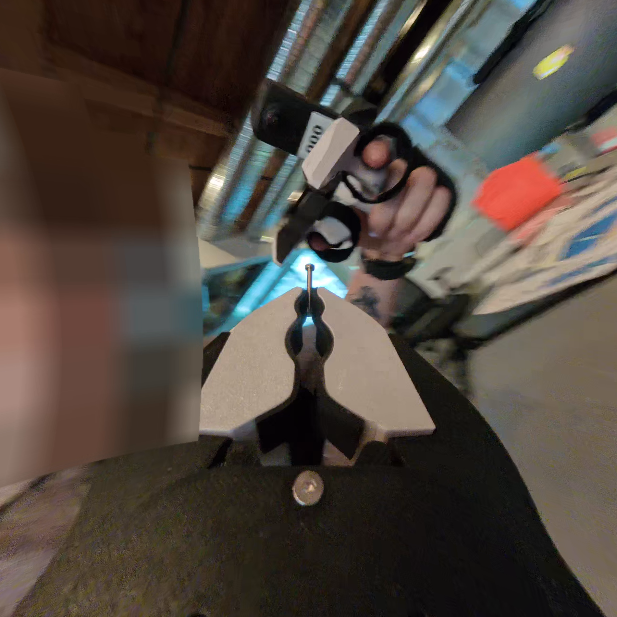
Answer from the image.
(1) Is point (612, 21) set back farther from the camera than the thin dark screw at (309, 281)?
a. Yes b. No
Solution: a
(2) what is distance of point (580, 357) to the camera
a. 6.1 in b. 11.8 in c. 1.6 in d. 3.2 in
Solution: b
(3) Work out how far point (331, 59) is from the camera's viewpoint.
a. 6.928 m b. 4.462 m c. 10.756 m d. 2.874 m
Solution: d
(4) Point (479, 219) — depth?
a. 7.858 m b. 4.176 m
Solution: b
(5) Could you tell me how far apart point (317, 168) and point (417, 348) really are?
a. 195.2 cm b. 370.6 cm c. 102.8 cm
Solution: a
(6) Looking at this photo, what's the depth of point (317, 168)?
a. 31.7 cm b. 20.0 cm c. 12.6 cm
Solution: c
